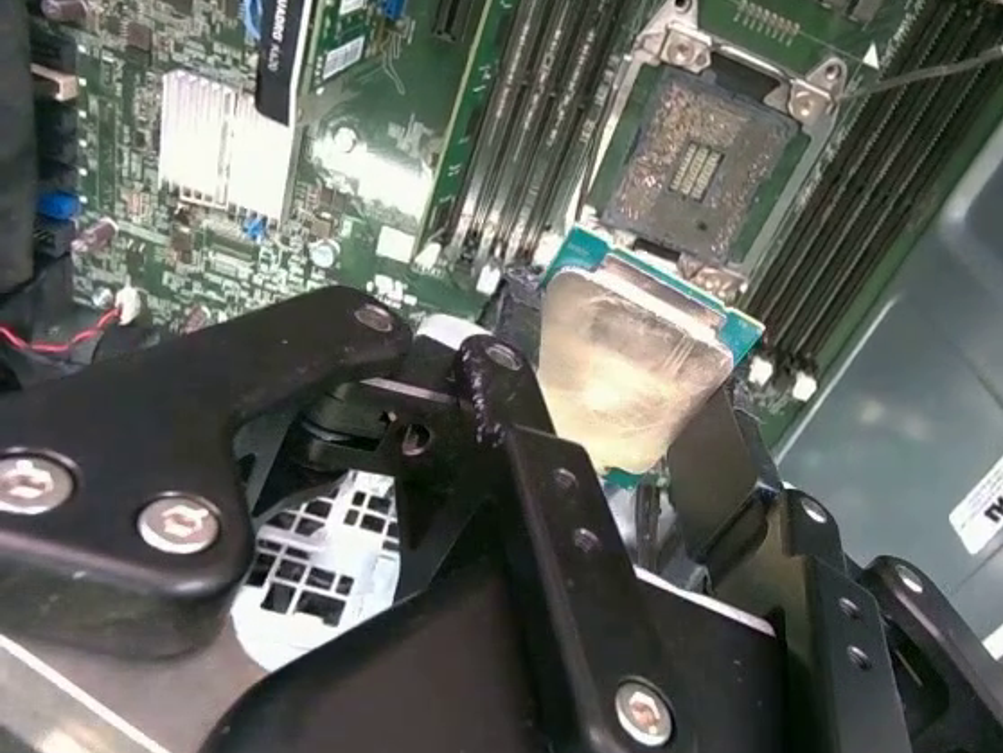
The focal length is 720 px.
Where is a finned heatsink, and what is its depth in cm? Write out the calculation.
Location: (225, 157)
Endpoints: (160, 131), (291, 157)
Apparent size = sqrt((291 - 160)^2 + (157 - 131)^2) = 134 px
Real size: about 4.5 cm
Distance from the camera = focal length * real size / apparent size = 720 * 4.5 / 134 = 24.2 cm
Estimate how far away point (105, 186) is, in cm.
26.4
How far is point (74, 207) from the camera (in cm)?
26.7
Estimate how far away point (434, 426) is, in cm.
10.6
